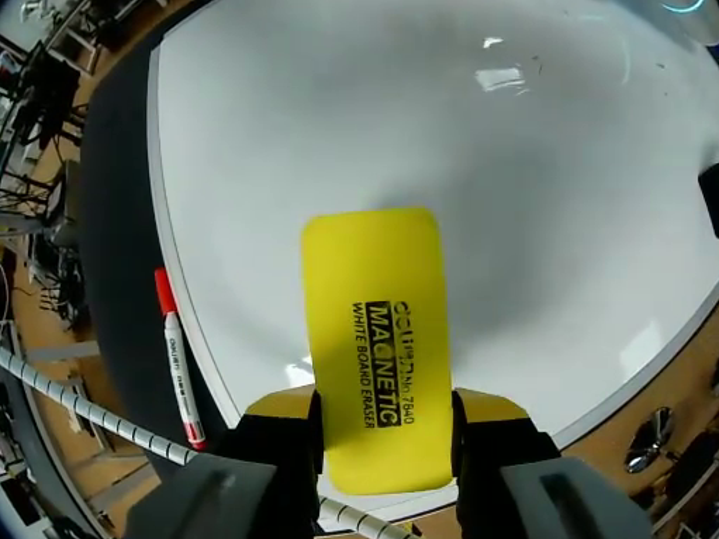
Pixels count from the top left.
Need depth of the spot at pixel <532, 239> from the camera. Give it in centimetres. Number only. Answer: 16.6
Would the spot at pixel <382, 179> be farther from the viewpoint than the spot at pixel <405, 256>? Answer yes or no. Answer: yes
For this image, determine the depth of the spot at pixel <490, 379>. Give it in centimetres. Number only. Answer: 16.6
